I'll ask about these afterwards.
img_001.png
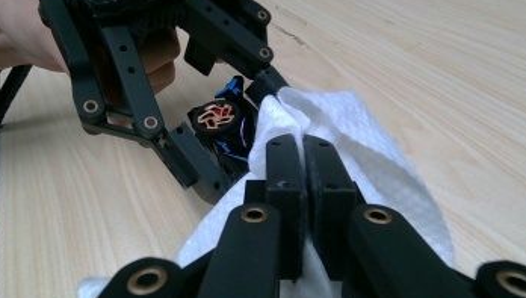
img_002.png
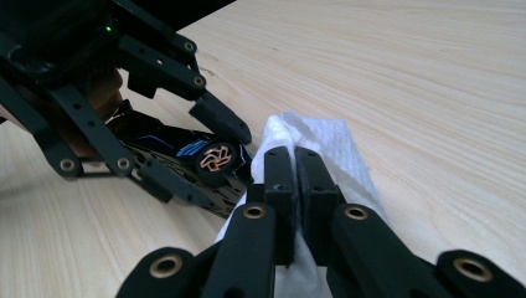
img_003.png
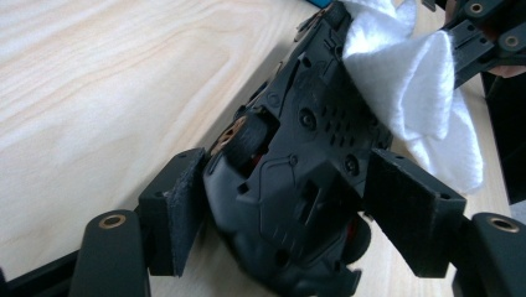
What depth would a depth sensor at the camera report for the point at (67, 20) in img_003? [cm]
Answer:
12 centimetres.
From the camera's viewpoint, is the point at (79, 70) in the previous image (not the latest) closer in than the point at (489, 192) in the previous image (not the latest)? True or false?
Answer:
True.
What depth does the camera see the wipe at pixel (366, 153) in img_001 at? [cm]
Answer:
12 centimetres.
